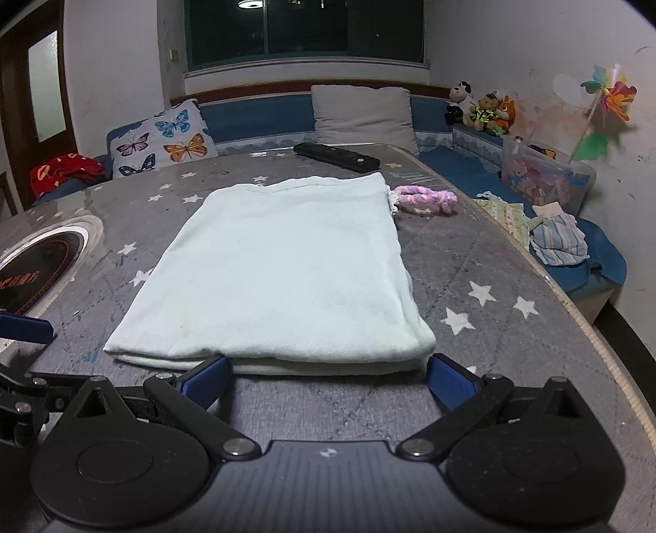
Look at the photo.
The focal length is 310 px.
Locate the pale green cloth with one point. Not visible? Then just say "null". (279, 267)
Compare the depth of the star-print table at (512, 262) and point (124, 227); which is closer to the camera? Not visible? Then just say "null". the star-print table at (512, 262)
